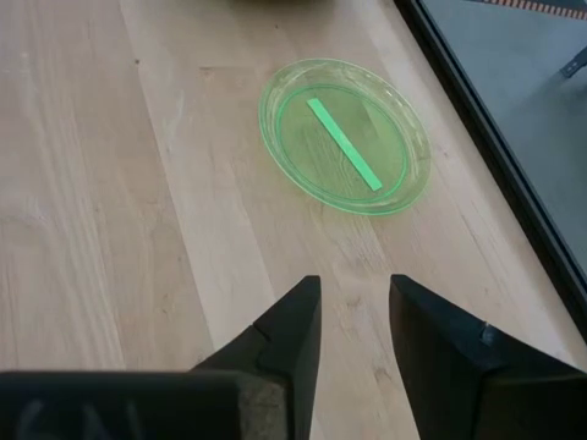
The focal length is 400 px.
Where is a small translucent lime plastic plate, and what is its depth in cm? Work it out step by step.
Position in the image: (344, 136)
Edges: (263, 95), (427, 177)
Size in the image = √((427 − 263)² + (177 − 95)²) = 183 px
Physical size ≈ 16.0 cm
Depth = focal length × physical size / size in the image = 400 × 16.0 / 183 = 35.0 cm
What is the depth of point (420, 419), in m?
0.083
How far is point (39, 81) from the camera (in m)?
0.266
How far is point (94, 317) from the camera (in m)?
0.218
